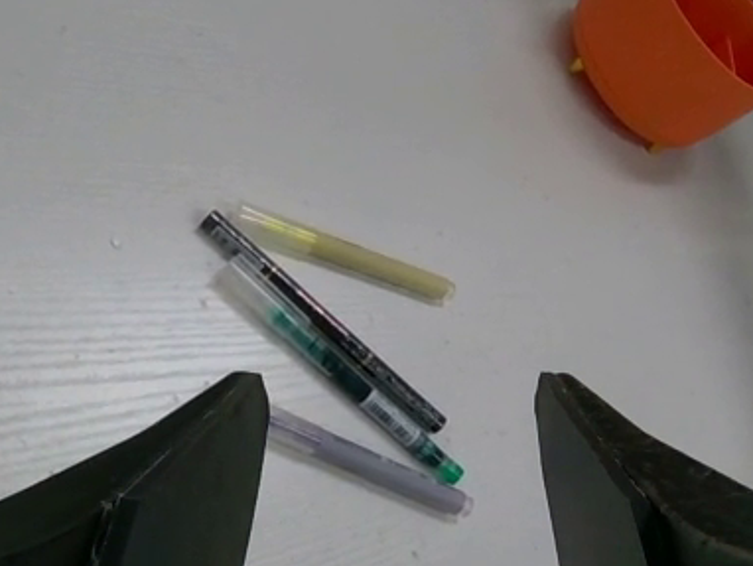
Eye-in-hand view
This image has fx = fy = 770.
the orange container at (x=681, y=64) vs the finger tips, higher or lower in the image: Higher.
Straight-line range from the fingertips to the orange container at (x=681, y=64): 427 mm.
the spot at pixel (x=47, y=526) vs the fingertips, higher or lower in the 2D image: Lower.
